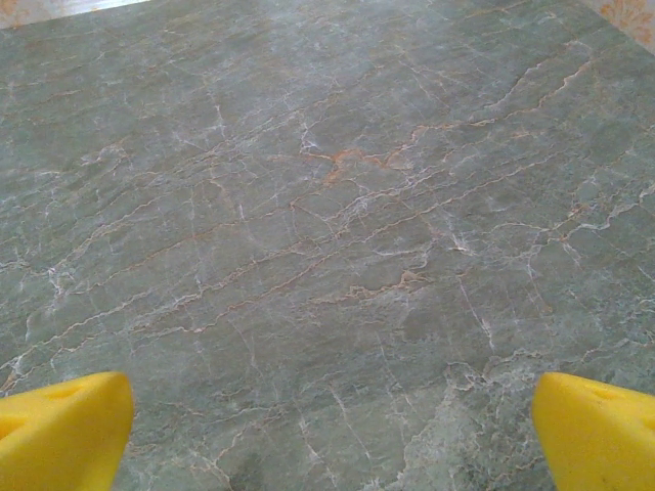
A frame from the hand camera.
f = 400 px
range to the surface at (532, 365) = 5.7 in
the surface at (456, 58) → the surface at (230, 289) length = 8.3 in
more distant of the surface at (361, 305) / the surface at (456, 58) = the surface at (456, 58)
